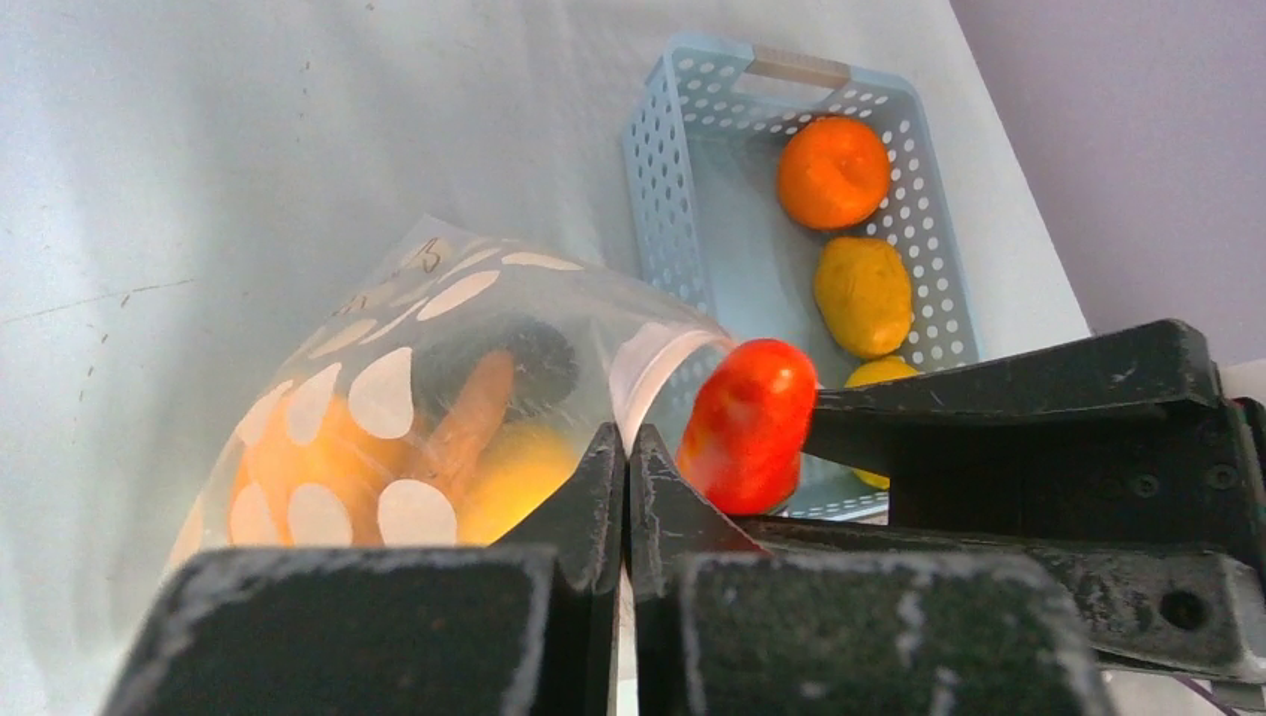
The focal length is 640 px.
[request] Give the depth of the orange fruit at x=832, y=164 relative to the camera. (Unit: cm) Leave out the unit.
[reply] 43.6
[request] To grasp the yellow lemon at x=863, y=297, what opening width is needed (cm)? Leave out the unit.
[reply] 6.3
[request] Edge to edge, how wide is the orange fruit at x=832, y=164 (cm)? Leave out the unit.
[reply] 7.9
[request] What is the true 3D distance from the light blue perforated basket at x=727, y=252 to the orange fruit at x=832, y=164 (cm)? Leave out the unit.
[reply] 9.2
